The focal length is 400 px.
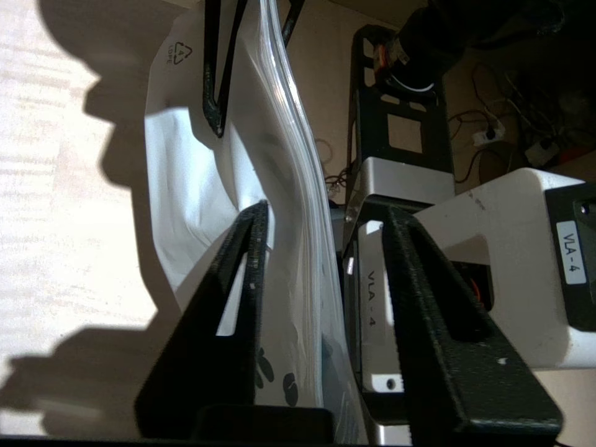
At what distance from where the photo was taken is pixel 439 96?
601 mm

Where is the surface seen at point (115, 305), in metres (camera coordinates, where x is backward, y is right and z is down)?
(-0.221, -0.100, 0.045)

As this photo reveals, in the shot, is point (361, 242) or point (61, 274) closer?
point (61, 274)

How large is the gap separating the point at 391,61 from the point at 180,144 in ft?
1.514

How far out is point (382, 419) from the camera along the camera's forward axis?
418 mm

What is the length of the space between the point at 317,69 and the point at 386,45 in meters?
0.861

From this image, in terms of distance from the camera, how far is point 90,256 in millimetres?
222

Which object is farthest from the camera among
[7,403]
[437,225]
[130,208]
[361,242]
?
[361,242]

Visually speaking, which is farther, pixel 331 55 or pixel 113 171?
pixel 331 55

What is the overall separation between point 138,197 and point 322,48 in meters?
1.326

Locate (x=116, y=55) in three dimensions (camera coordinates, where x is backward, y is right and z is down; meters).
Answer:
(-0.263, -0.119, -0.110)

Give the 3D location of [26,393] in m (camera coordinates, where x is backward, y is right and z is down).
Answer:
(-0.191, -0.131, 0.082)

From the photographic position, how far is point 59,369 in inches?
7.89

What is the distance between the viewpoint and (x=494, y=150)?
1619mm

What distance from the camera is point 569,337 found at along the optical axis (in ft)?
0.820

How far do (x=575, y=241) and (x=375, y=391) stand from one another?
26.5cm

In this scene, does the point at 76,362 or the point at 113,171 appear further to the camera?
the point at 113,171

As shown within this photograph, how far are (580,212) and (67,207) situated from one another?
312 mm

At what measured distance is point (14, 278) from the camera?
204 mm

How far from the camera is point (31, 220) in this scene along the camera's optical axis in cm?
21.5

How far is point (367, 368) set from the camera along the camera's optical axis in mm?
442

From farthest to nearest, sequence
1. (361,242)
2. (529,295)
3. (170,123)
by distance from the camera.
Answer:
(361,242) → (529,295) → (170,123)

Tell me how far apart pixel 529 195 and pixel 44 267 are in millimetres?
308
